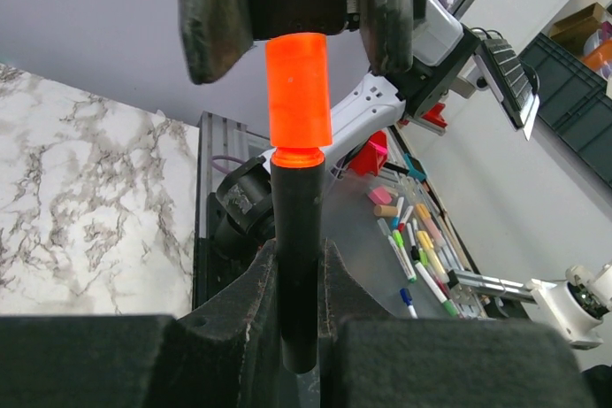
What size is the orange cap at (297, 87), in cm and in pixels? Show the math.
Physical size ≈ 2.9 cm
Endpoints: (294, 34), (301, 148)
Size in pixels = √((301 - 294)² + (148 - 34)²) = 114 px
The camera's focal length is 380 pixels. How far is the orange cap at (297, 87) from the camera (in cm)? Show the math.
Distance = focal length × physical size / size in pixels = 380 × 2.9 / 114 = 9.7 cm
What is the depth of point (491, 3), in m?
2.781
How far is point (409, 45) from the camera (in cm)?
8.2
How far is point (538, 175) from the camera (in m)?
2.290
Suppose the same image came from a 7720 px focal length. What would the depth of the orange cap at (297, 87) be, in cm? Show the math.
Distance = focal length × physical size / size in pixels = 7720 × 2.9 / 114 = 196.4 cm
